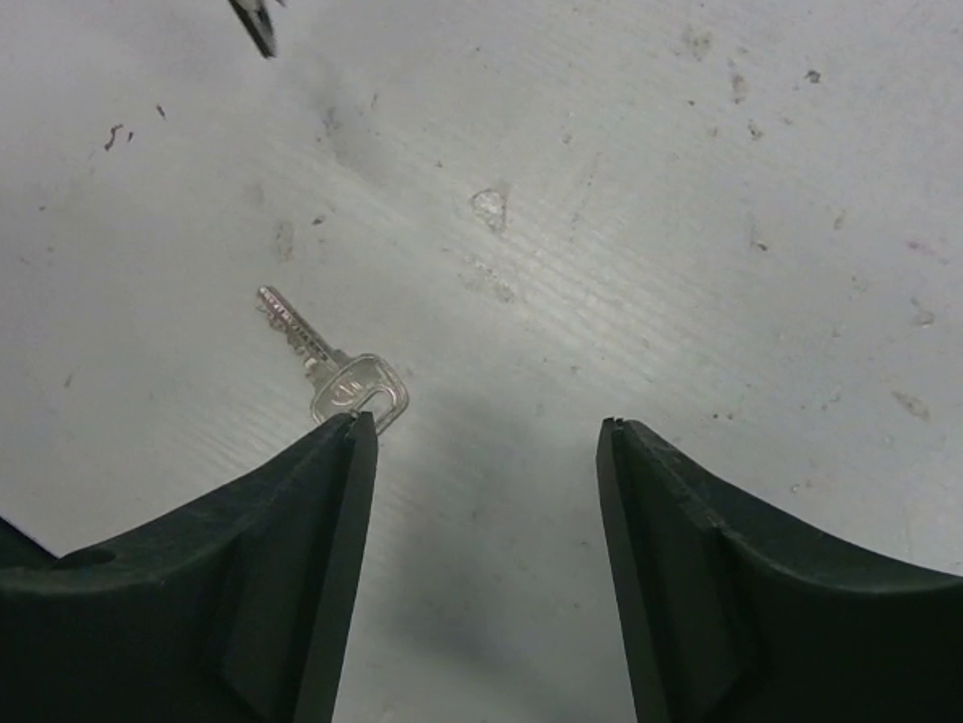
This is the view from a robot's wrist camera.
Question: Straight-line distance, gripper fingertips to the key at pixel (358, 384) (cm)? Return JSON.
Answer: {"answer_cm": 5.6}

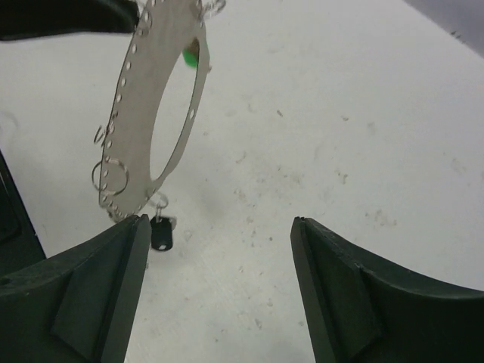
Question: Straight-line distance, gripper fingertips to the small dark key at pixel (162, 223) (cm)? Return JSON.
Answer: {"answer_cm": 23.5}

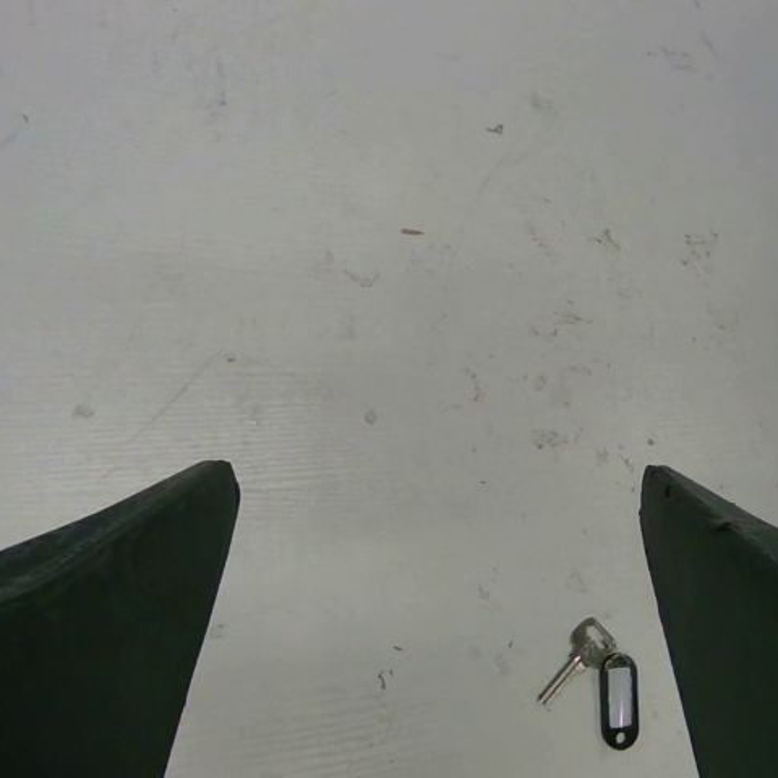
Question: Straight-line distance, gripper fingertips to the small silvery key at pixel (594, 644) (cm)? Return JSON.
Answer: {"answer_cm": 26.6}

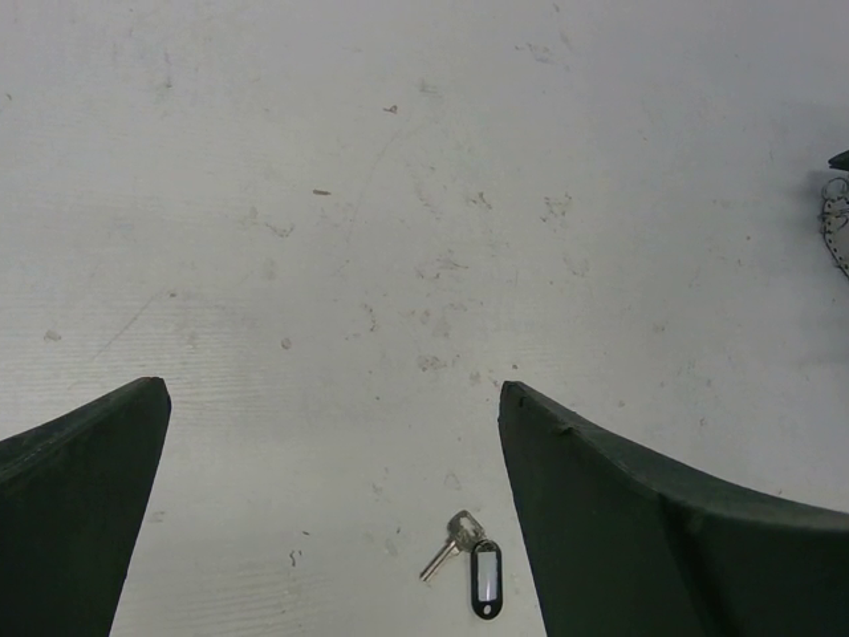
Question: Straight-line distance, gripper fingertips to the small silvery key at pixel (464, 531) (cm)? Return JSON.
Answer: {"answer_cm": 26.7}

